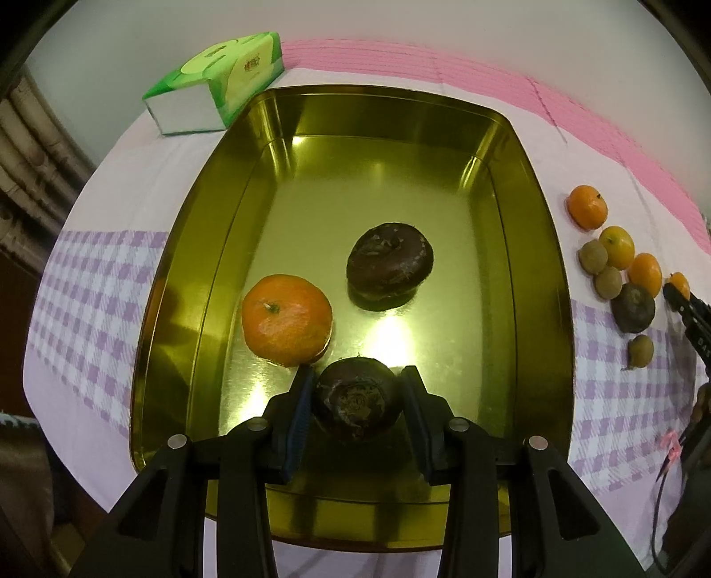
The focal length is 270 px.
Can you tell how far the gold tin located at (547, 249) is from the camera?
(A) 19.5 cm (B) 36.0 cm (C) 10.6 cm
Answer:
C
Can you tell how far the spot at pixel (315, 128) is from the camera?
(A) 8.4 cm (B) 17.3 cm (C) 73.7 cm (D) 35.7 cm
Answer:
B
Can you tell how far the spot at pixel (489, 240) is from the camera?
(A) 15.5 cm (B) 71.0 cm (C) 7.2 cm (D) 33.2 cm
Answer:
A
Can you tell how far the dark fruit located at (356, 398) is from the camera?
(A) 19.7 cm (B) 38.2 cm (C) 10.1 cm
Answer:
C
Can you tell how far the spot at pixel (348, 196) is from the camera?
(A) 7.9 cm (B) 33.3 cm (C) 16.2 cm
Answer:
C
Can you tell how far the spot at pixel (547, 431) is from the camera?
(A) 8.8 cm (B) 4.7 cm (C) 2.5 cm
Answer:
A
